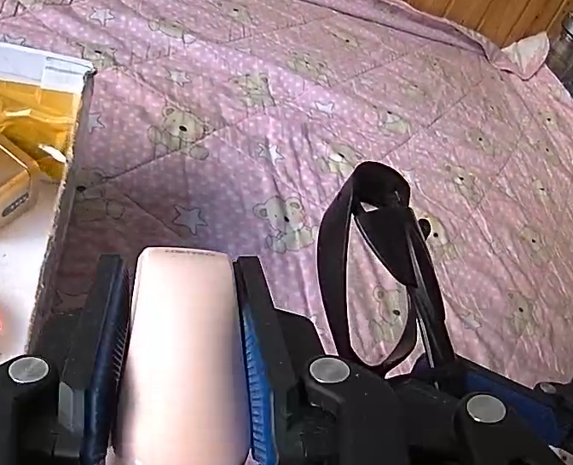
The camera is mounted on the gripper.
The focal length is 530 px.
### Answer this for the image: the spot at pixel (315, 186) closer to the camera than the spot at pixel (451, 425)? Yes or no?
no

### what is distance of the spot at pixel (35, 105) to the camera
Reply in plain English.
From the lens, the spot at pixel (35, 105) is about 0.324 metres away.

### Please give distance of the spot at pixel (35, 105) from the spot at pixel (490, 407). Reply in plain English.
From the spot at pixel (35, 105) to the spot at pixel (490, 407) it is 0.339 metres.

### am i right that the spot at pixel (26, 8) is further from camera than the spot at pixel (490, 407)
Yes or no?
yes

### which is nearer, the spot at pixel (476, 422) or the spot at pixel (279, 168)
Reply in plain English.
In this photo, of the spot at pixel (476, 422) and the spot at pixel (279, 168), the one closer to the camera is the spot at pixel (476, 422).

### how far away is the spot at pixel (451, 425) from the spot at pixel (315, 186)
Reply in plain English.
The spot at pixel (451, 425) lies at a distance from the spot at pixel (315, 186) of about 0.437 metres.

